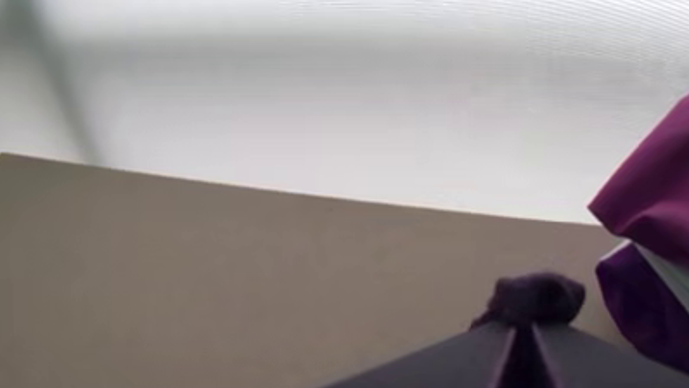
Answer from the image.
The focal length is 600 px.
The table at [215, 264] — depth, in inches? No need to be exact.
22 inches
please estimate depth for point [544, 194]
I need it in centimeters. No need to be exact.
63 centimeters
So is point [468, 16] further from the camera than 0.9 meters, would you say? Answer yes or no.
no
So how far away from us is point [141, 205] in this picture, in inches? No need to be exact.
26 inches
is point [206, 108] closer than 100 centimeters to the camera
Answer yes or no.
yes
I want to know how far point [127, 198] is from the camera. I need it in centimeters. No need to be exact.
68 centimeters
